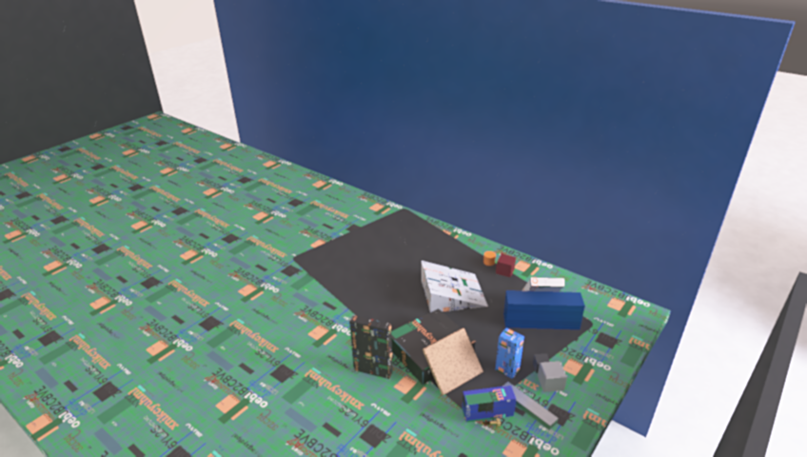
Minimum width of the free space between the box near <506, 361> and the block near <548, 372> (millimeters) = 31 millimeters
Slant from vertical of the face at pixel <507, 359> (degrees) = 0°
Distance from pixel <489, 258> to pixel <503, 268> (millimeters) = 43 millimeters
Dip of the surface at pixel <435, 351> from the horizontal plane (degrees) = 46°
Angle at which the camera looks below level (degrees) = 33°
